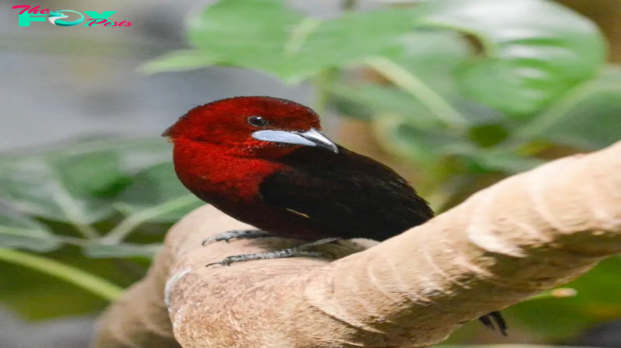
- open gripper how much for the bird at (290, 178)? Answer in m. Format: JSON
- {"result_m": 0.055}
